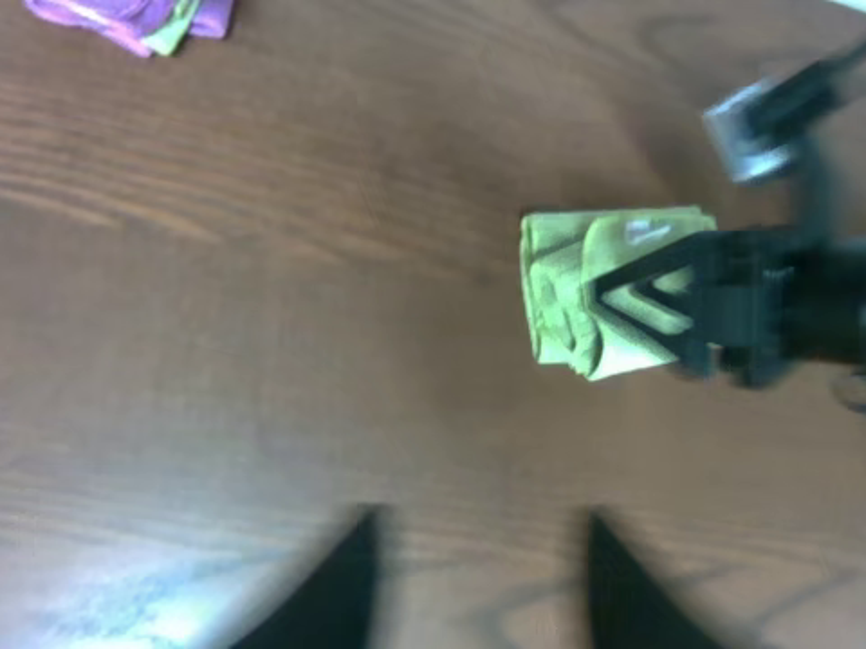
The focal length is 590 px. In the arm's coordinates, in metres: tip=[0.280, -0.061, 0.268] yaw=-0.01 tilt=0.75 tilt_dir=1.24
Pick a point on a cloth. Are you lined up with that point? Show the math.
Cloth: at (578, 244)
Where the gripper would land if lowered straight down: (341, 488)
Offset right in the picture ≈ 0.139 m
Offset up in the picture ≈ 0.156 m
Picture right, in the arm's axes = (cos(yaw), sin(yaw)) = (cos(-0.01), sin(-0.01)) = (1.000, -0.010)
Picture up, in the arm's axes = (-sin(yaw), cos(yaw)) = (0.010, 1.000)
Move = offset right * picture right + offset up * picture up = 0.139 * (1.000, -0.010) + 0.156 * (0.010, 1.000) = (0.141, 0.155) m
New position = tip + move = (0.280, -0.061) + (0.141, 0.155) = (0.421, 0.094) m
Distance to move = sqrt(0.141^2 + 0.155^2) = 0.210 m
Lined up (within 0.02 m)? 0.210 >= 0.02, so no
